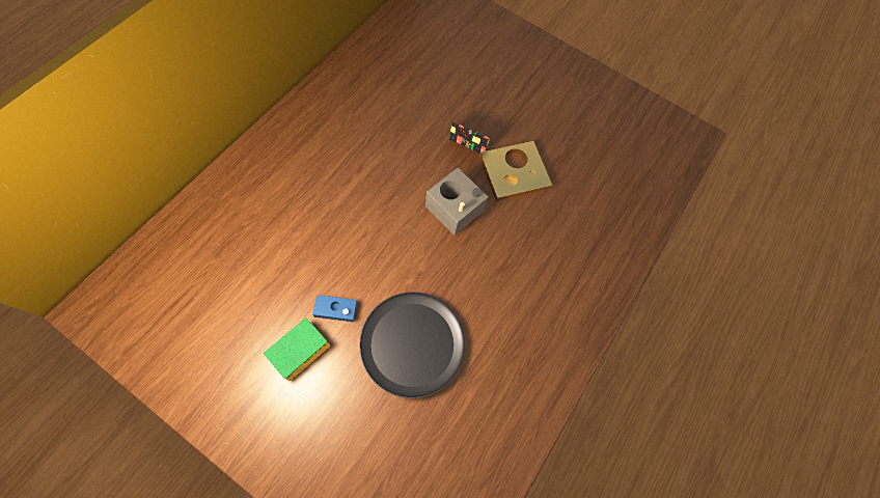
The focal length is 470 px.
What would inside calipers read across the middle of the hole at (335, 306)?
~18 millimeters
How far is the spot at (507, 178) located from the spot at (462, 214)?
~171 millimeters
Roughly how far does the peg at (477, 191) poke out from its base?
~9 millimeters
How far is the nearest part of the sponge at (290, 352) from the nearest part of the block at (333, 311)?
~12 millimeters
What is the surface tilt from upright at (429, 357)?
~90°
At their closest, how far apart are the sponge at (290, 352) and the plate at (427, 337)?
~54 millimeters
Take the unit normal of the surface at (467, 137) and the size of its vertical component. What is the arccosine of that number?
~90°
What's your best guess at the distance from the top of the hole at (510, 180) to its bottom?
~11 millimeters
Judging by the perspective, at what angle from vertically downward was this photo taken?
~22°
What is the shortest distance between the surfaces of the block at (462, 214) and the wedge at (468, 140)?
~95 millimeters
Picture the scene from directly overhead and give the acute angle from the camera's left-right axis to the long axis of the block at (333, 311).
~6°
